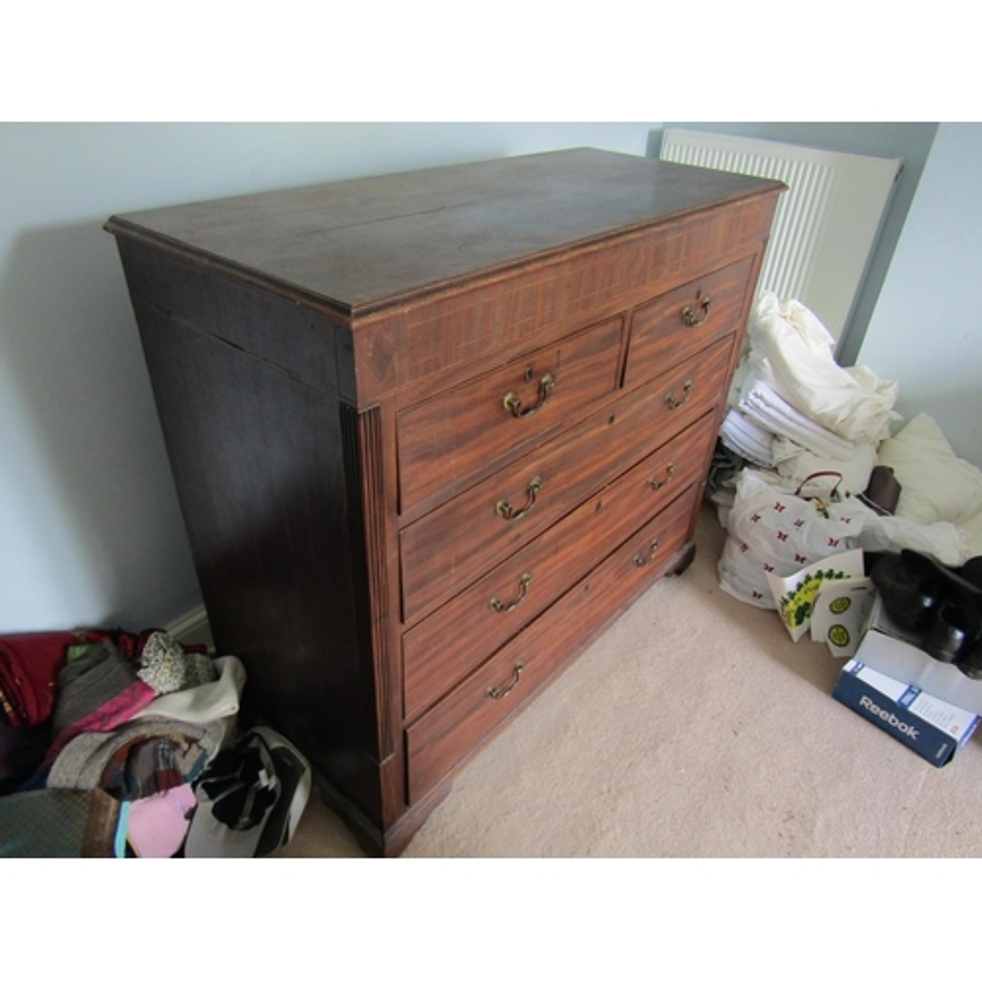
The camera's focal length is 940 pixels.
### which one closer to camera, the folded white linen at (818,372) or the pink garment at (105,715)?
pink garment

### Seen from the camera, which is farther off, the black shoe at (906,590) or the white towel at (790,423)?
white towel

